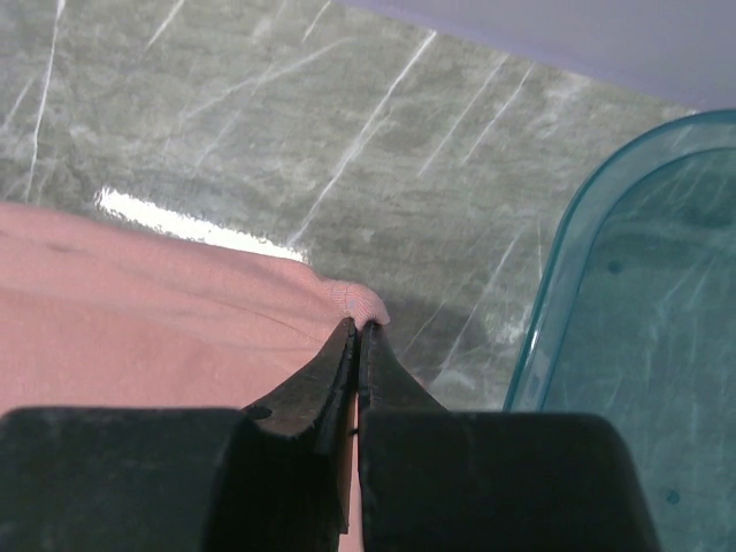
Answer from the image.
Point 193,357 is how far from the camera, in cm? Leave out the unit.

27.5

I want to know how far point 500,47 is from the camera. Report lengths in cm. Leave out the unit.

27.2

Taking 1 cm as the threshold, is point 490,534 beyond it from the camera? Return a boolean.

True

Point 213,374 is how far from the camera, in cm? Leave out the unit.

27.4

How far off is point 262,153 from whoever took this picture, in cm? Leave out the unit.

27.8

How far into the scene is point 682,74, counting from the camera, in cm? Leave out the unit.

26.5

